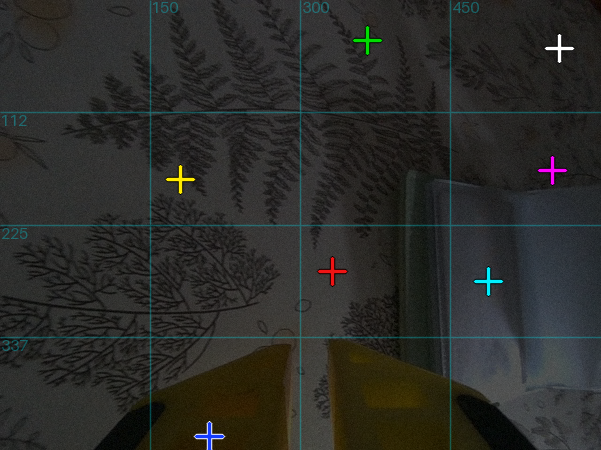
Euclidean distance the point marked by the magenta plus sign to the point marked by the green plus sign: 15 cm
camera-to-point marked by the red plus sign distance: 14 cm
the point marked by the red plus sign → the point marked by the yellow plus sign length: 6 cm
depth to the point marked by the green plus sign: 16 cm
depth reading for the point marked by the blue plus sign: 6 cm
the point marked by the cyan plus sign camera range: 16 cm
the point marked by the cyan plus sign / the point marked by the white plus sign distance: 21 cm
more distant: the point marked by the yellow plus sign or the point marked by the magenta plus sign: the point marked by the magenta plus sign
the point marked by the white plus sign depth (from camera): 26 cm
